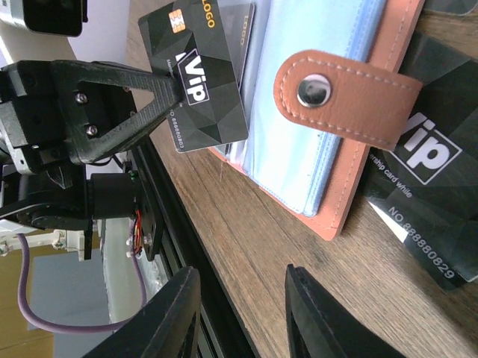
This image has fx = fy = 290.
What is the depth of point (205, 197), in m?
0.24
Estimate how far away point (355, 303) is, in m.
0.12
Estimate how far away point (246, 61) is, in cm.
16.1
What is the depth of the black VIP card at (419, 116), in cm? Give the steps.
Physical size ≈ 7.4 cm
Edge pixels: (419, 33), (419, 261)
Size in pixels = 261 - 33 = 228 px
Depth = focal length * physical size / size in pixels = 290 * 7.4 / 228 = 9.4 cm
